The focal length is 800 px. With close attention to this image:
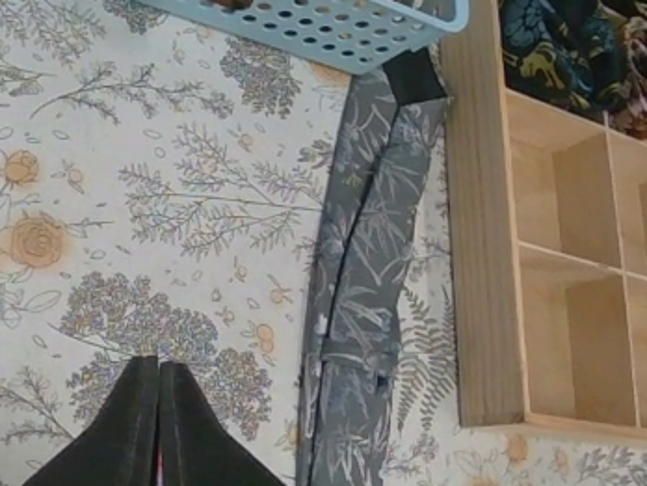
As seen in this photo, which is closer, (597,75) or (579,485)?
(579,485)

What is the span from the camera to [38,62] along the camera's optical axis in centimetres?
41.3

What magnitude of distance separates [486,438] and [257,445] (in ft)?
0.596

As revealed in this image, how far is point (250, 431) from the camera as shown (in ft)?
1.437

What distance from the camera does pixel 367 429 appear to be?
18.55 inches

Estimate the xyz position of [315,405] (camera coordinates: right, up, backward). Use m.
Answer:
(-0.007, -0.094, -0.466)

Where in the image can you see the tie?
(378, 222)

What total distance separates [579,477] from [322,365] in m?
0.236

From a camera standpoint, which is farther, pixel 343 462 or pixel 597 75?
pixel 597 75

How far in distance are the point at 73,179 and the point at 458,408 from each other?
29.1cm

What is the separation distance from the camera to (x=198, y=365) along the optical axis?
1.400 feet

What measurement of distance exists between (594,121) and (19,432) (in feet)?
1.542

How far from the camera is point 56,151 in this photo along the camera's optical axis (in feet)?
1.335

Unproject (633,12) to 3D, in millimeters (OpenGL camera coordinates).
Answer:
(236, 179, -685)

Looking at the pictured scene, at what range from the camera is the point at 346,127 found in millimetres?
542

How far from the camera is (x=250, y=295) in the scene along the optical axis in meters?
0.462

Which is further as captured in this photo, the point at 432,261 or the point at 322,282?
the point at 432,261

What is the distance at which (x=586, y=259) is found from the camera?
0.577 meters
